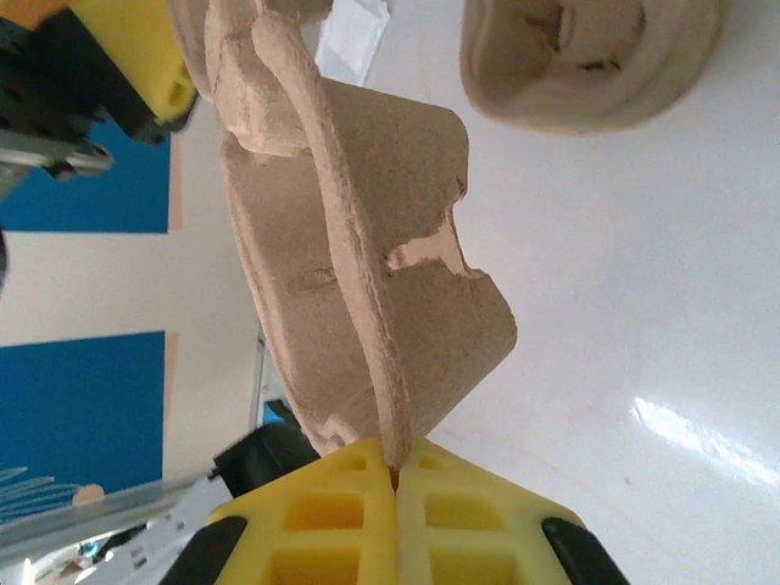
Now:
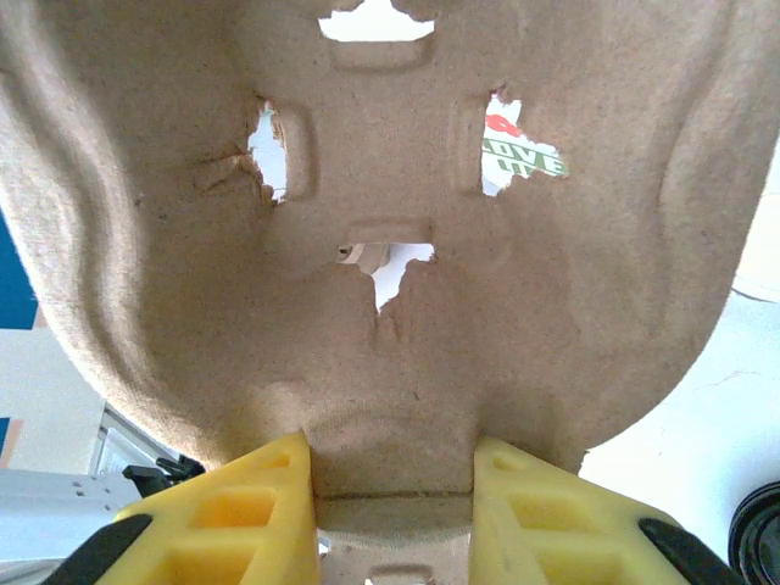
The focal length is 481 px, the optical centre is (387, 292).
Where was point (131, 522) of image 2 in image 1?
on the gripper
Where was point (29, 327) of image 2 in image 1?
[166, 229]
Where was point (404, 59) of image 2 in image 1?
out of view
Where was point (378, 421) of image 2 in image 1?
moved
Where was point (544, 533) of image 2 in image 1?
on the gripper
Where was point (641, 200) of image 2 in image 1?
out of view
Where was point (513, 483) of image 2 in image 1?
on the gripper
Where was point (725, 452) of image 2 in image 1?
out of view
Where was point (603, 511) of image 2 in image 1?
on the gripper
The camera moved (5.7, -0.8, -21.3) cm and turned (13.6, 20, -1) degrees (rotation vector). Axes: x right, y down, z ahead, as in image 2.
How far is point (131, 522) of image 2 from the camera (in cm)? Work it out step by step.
Match in image 1: it moves with the camera, so can't triangulate
Depth ≈ 6.2 cm
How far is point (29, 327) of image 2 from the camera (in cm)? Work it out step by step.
Match in image 1: (166, 229)
Lens distortion: small
With the camera's turn undone = (166, 229) rotated by (-13.6, -20, 1) degrees = (-86, 337)
Disparity in x = -86 - 29 = -115 px
Pixels from centre = -86 - 387 = -473 px
Depth = (focal length · move right - pixels from centre · move ahead) / disparity = (481 · 5.7 - (-473) · (-21.3)) / (-115) = (2741.7 - 10074.9) / (-115) = -7333.2 / (-115) = 63.8 cm
